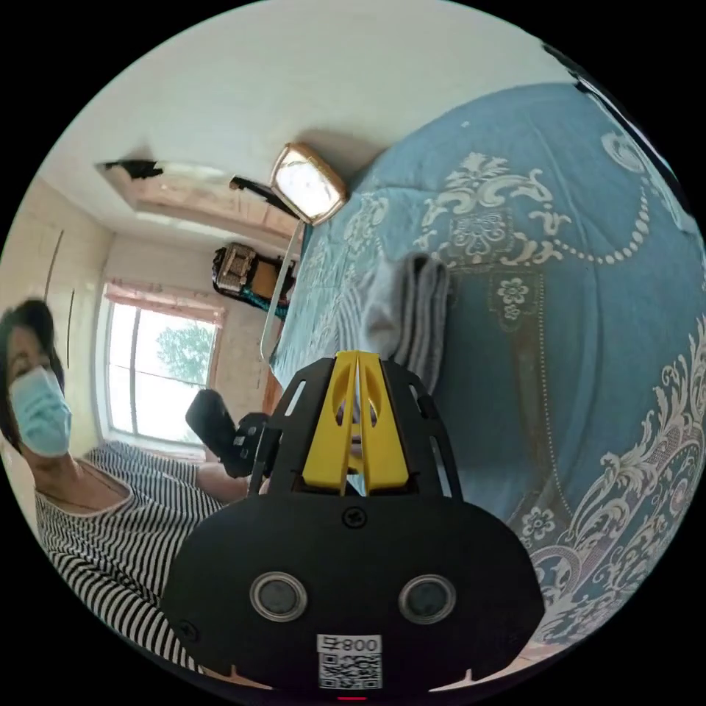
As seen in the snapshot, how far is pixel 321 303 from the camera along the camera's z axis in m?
0.68

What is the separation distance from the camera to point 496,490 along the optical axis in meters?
0.16

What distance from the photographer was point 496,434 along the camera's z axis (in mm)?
184

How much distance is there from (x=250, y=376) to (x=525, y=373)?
3.26 metres

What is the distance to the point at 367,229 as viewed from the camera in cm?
50.7

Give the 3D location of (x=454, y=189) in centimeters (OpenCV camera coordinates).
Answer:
(17.8, -30.4, 27.0)

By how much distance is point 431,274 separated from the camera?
0.824 ft

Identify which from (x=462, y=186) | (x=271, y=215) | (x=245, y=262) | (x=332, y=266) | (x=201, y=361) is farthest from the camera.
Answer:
(x=201, y=361)

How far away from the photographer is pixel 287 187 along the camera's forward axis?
2.449ft

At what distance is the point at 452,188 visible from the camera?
27.2 centimetres

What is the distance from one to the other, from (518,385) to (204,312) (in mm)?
3175

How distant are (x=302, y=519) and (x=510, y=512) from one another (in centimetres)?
23.3

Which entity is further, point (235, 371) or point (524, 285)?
point (235, 371)

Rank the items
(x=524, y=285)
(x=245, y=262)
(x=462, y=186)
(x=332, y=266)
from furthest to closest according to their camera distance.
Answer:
1. (x=245, y=262)
2. (x=332, y=266)
3. (x=462, y=186)
4. (x=524, y=285)

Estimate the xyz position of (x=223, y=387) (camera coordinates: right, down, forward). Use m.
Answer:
(-1.987, 0.441, 2.734)

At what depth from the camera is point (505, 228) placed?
201 mm

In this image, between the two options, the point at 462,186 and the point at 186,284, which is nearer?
the point at 462,186

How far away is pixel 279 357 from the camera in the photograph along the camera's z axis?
3.231 ft

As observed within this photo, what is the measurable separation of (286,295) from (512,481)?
236.8 cm

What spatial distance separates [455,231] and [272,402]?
10.571ft

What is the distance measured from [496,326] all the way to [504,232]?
138 millimetres

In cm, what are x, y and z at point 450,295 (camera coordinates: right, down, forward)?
(13.7, -9.1, 27.0)

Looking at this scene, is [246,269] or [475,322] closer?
[475,322]
